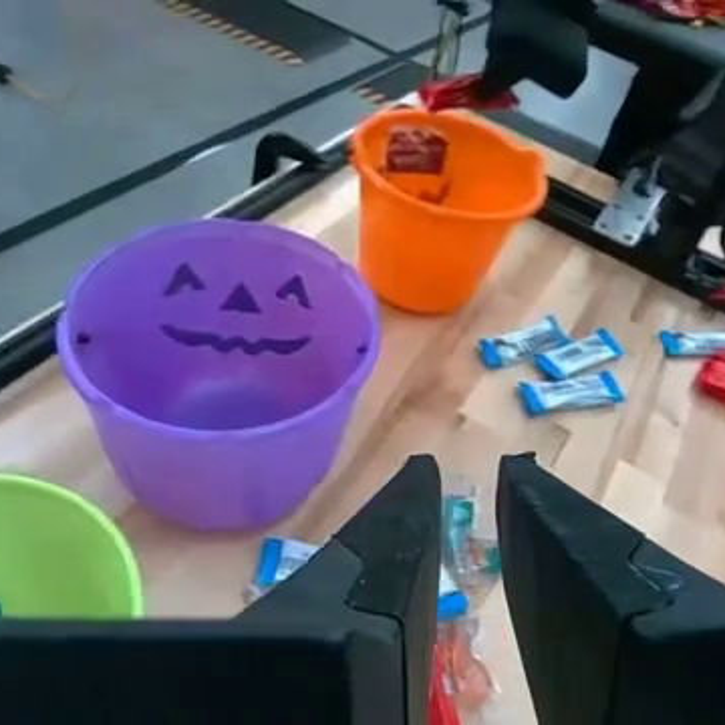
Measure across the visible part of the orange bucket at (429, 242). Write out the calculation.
True size ≈ 14.5 cm
Opposite edges: (361, 211), (536, 211)
Size in pixels = 536 - 361 = 175 px
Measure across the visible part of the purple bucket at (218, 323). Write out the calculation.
True size ≈ 19.0 cm
Opposite edges: (148, 505), (263, 226)
Size in pixels = √((263 - 148)² + (505 - 226)²) = 302 px
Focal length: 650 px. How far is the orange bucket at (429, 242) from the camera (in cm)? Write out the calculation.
Depth = focal length × true size / size in pixels = 650 × 14.5 / 175 = 53.9 cm
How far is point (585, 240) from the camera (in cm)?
75.4
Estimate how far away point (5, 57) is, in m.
2.355
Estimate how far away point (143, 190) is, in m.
2.007
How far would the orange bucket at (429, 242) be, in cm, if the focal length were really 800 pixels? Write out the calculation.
Depth = focal length × true size / size in pixels = 800 × 14.5 / 175 = 66.3 cm
